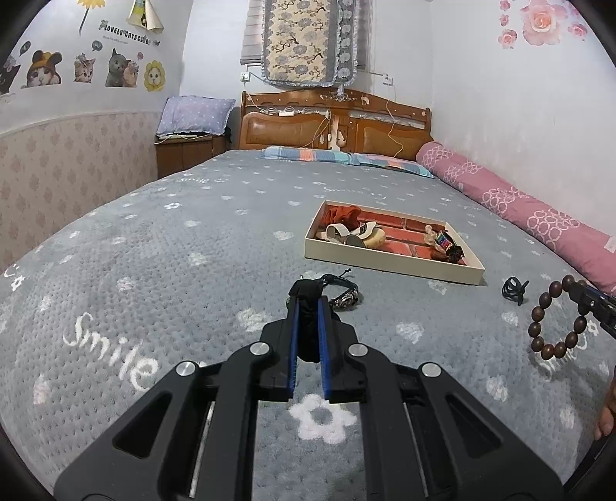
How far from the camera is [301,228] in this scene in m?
0.50

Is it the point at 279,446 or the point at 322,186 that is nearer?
the point at 279,446

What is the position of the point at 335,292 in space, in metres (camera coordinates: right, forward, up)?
(0.038, 0.317, -0.063)

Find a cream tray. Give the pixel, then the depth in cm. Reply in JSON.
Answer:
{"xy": [385, 266], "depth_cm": 36.8}

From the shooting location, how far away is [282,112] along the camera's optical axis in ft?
6.14

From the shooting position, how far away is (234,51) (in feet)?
5.38

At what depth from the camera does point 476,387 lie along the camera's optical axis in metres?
0.16

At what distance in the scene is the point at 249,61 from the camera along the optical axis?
167.5cm

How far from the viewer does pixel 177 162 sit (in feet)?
5.69

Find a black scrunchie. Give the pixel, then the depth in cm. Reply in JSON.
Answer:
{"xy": [308, 338], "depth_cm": 11.3}

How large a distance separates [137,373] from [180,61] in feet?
8.88

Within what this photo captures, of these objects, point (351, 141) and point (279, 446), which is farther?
point (351, 141)

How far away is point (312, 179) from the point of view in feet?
3.31

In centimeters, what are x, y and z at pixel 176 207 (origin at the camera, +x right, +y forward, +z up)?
(-34.6, 55.3, 10.1)

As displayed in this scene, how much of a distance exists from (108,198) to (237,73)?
5.213ft

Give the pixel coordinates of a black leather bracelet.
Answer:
(344, 295)

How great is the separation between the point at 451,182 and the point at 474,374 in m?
1.49

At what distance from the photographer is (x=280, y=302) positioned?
0.29m

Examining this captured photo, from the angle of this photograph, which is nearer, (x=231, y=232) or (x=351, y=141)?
(x=231, y=232)

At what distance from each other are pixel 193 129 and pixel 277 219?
1.66m
